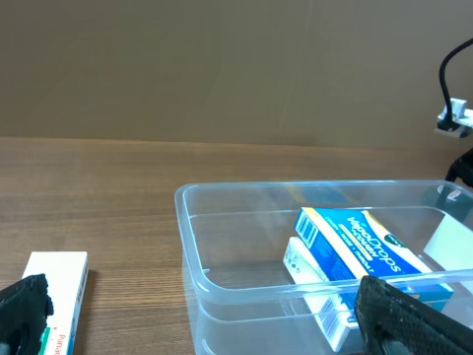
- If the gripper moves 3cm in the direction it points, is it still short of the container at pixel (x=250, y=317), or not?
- Yes
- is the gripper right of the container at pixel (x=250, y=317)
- No
